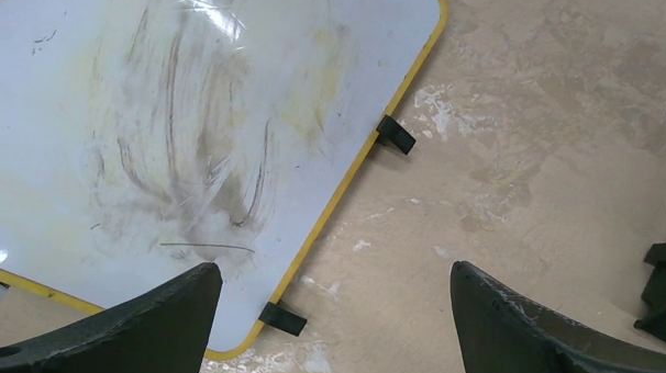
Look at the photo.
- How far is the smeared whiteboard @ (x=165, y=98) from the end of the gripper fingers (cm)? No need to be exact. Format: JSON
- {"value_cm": 16}
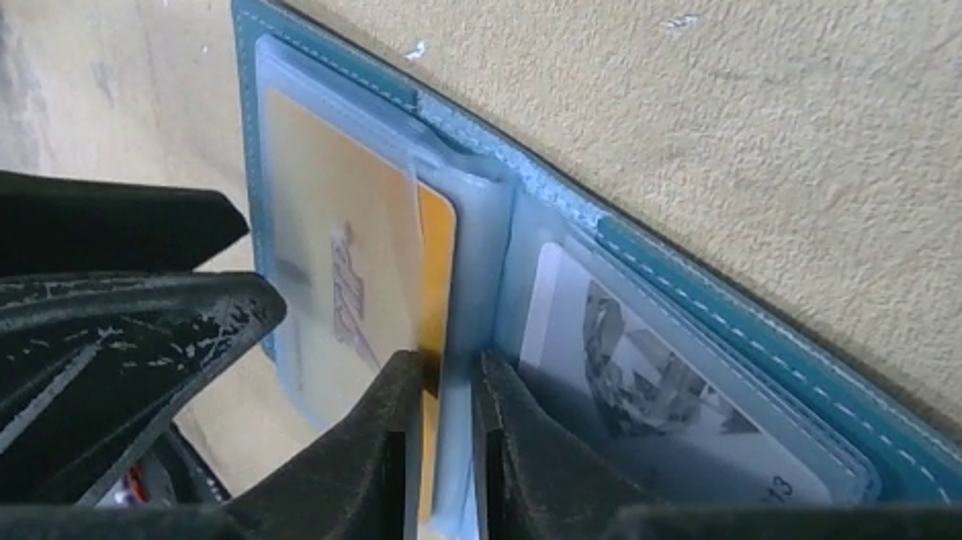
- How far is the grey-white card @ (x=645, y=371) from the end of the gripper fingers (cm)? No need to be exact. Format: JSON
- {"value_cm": 5}
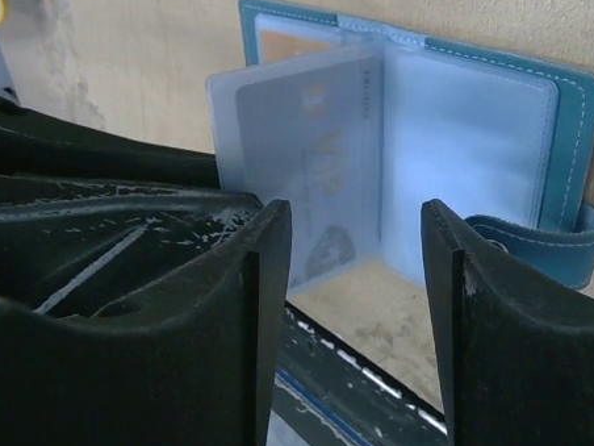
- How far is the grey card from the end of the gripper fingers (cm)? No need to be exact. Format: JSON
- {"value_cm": 4}
